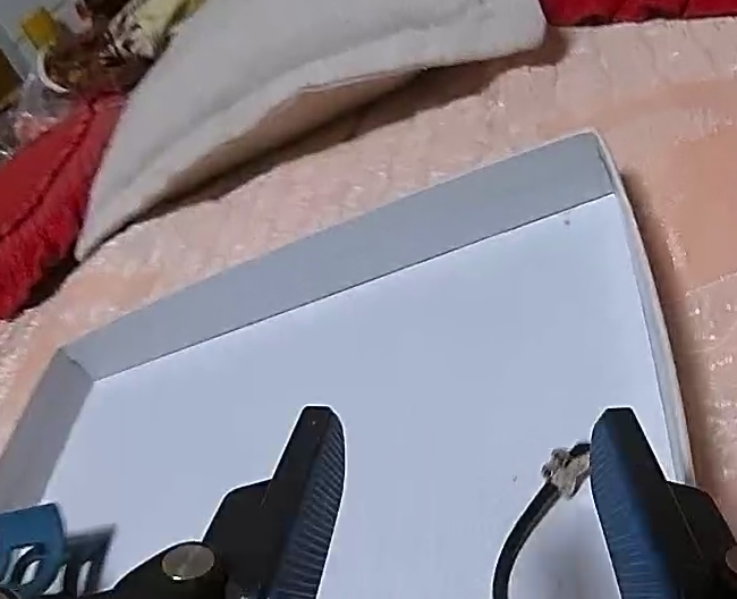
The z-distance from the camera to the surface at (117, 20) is 40 inches.
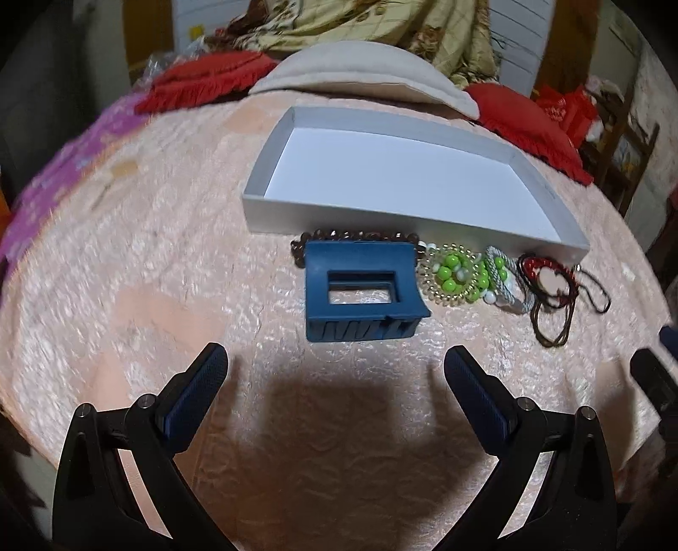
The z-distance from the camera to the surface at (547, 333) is 6 inches.
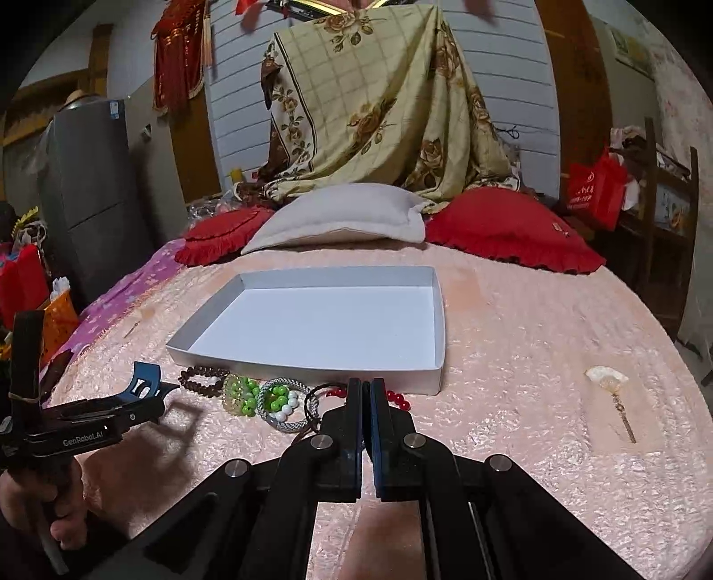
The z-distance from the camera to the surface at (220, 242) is 24 inches.
